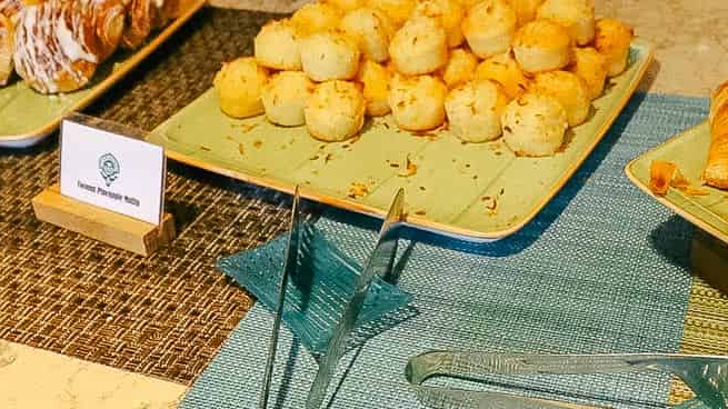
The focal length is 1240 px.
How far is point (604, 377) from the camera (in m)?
0.69
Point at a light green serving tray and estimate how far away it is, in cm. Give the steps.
Pixel: (398, 160)
Edges: (153, 137), (578, 165)
Size in pixels = √((578 - 153)² + (165 - 137)²) = 426 px
Real size ≈ 29.2 cm
Depth = focal length × real size / size in pixels = 1240 × 29.2 / 426 = 85.0 cm
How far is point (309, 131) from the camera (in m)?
0.90
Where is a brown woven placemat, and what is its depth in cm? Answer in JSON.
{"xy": [62, 269], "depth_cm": 81.8}
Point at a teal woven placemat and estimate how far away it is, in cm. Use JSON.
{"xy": [506, 309], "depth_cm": 74.5}
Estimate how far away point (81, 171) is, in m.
0.84
